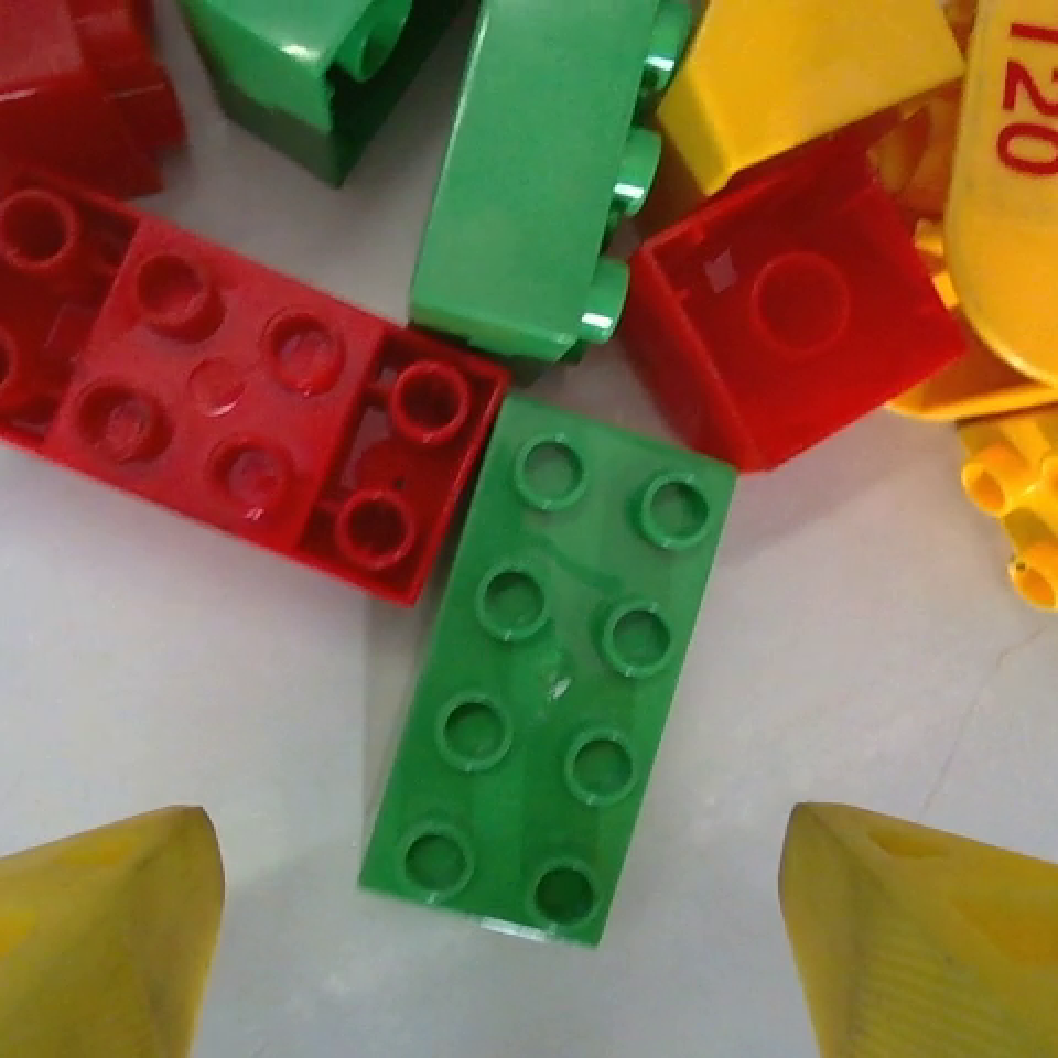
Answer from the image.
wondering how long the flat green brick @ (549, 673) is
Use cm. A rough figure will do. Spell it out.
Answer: six centimetres
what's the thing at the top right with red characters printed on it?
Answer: A yellow plastic piece with a rounded end
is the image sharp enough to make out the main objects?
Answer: Yes, slightly soft but clear enough
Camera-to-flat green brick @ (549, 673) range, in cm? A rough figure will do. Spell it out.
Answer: ten centimetres
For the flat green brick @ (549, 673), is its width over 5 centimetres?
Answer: no
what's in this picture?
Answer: Several plastic toy bricks lie on a pale surface, with two yellowish gripper fingers reaching in from the bottom corners.
